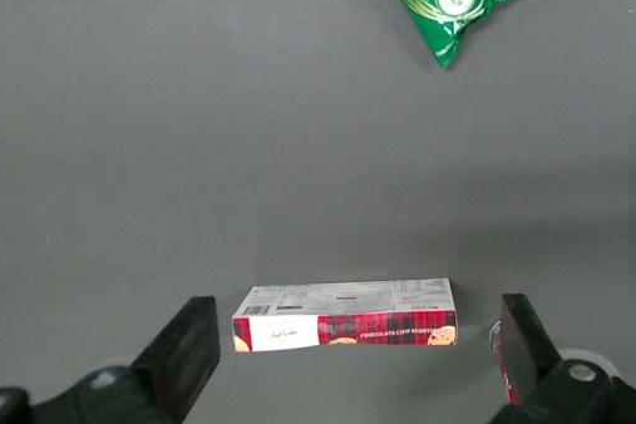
Q: Give me the longest visible dimension of the red cookie box. Roughly is fine.
A: 24 centimeters.
